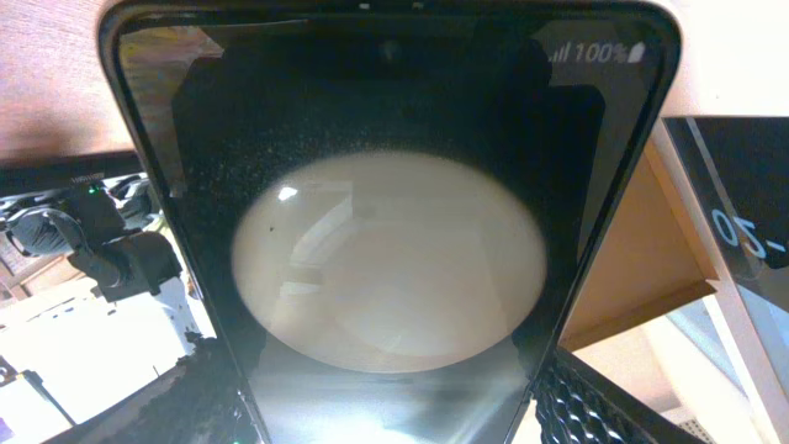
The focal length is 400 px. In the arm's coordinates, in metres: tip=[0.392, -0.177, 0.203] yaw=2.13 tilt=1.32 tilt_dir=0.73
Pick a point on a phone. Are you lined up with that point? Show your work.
Phone: at (390, 143)
Going straight down, the gripper lands at: (390, 364)
Gap right in the picture ≈ 0.027 m
Gap up in the picture ≈ 0.028 m
Picture right, in the arm's axes = (cos(yaw), sin(yaw)) = (cos(2.13), sin(2.13)) = (-0.531, 0.848)
Picture up, in the arm's axes = (-sin(yaw), cos(yaw)) = (-0.848, -0.531)
Move = gap right · picture right + gap up · picture up = 0.027 · (-0.531, 0.848) + 0.028 · (-0.848, -0.531) = (-0.038, 0.008) m
Goal = tip + move = (0.392, -0.177) + (-0.038, 0.008) = (0.354, -0.169) m
Distance to move = √((-0.038)² + 0.008²) = 0.039 m
Lined up (within 0.02 m)? 0.039 ≥ 0.02, so no
